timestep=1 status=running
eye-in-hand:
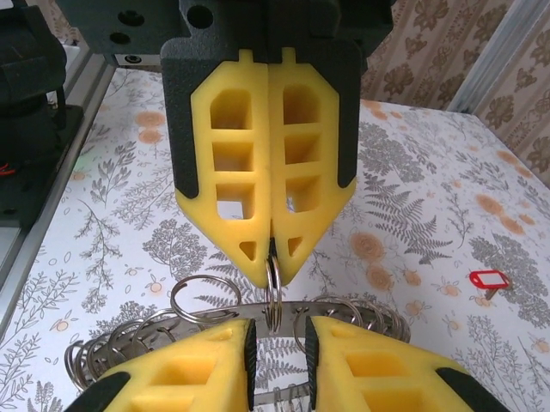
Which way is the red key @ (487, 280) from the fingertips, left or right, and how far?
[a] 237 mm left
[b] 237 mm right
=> [b]
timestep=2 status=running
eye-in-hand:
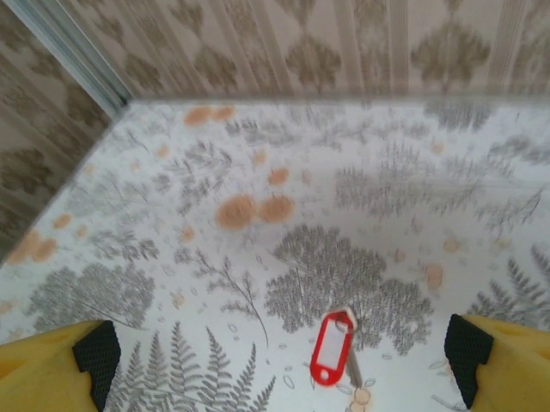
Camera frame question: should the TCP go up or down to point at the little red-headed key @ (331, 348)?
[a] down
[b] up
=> [a]
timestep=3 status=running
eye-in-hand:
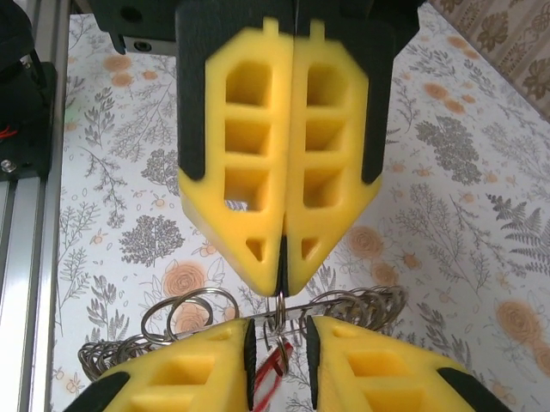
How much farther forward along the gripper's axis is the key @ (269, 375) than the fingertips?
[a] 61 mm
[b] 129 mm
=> [b]
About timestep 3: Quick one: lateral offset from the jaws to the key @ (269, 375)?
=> 7 mm left
